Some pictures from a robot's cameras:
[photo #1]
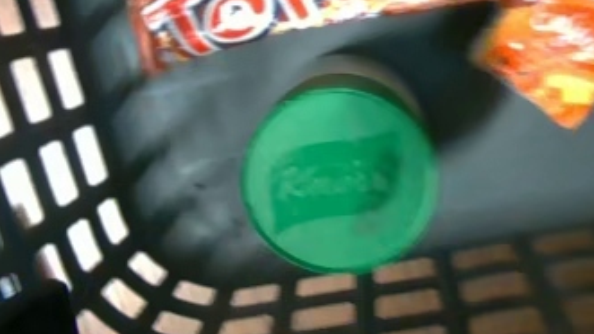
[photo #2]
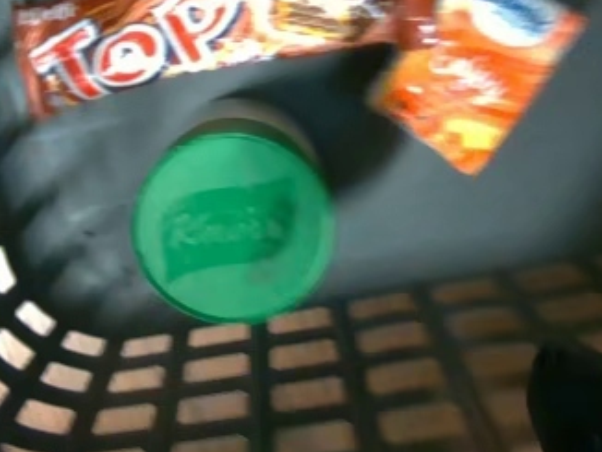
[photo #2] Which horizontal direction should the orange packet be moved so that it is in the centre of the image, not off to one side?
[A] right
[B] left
B
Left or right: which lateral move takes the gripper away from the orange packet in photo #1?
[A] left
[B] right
A
